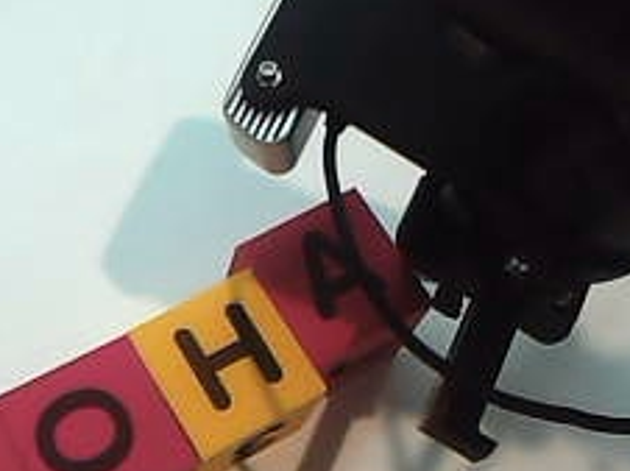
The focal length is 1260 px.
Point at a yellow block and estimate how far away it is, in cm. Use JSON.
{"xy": [224, 358], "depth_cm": 42.2}
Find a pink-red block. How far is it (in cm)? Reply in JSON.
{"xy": [101, 441], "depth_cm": 40.7}
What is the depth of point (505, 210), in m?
0.352
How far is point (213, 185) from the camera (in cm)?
50.6
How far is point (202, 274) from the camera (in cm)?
48.9
